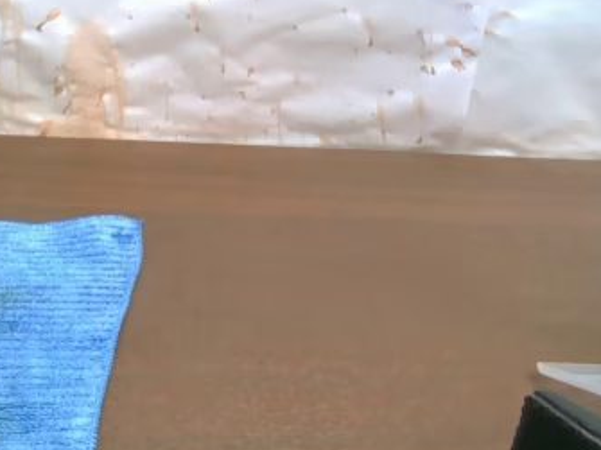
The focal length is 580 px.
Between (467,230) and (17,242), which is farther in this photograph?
(467,230)

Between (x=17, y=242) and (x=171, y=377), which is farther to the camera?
(x=17, y=242)

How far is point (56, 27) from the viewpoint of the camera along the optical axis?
1.763 ft

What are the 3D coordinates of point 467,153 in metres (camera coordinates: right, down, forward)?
(0.175, -0.077, 0.648)

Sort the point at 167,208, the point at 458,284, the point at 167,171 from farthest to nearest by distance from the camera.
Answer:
1. the point at 167,171
2. the point at 167,208
3. the point at 458,284

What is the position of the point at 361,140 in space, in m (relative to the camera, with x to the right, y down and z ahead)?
(0.062, -0.090, 0.630)

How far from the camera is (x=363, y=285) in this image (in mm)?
422

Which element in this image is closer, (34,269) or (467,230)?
(34,269)

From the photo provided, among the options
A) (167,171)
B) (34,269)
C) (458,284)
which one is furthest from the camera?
(167,171)

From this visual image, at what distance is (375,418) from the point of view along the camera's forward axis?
12.64 inches

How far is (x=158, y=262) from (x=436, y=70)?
35.4 cm

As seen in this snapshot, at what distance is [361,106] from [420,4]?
0.363ft

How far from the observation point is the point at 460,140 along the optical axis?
0.643 meters

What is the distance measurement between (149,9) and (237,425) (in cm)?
40.9

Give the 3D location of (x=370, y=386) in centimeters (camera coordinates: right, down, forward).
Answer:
(3.8, 9.2, 34.0)

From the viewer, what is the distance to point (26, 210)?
45.1 centimetres

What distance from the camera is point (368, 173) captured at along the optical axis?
1.913ft

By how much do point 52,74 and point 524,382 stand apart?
49.2 centimetres

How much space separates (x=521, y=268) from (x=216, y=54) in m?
0.336

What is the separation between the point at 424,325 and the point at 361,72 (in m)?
0.298

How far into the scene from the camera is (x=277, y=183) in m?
0.543

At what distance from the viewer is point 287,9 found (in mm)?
558

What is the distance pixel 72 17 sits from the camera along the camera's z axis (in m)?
0.535
